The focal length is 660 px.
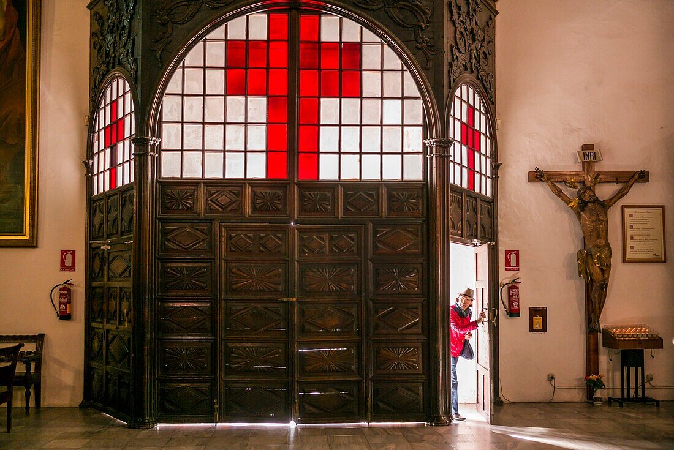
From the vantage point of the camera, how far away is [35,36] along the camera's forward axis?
8.99m

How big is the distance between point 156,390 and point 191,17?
4338 millimetres

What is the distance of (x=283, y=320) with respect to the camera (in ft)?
25.1

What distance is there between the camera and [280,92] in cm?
782

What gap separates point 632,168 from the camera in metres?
9.49

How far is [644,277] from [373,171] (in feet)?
14.6

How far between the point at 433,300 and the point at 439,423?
1387 mm

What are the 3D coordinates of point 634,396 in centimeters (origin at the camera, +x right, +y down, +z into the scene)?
(415, 239, 924)

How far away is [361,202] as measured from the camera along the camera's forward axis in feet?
25.6

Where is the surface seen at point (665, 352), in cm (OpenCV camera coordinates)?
(462, 180, 934)

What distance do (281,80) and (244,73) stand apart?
451mm

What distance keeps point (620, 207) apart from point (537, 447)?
4166mm

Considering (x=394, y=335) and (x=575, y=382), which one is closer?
(x=394, y=335)

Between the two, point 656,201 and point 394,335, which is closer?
point 394,335

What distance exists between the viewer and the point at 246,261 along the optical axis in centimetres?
770

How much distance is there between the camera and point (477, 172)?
881cm

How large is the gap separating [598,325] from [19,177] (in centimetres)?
814

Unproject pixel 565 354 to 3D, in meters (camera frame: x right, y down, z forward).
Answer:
(3.19, 1.82, 9.27)

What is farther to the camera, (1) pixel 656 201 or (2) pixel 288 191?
(1) pixel 656 201

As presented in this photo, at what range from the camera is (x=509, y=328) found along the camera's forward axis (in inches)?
365

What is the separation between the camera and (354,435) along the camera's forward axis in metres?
7.20
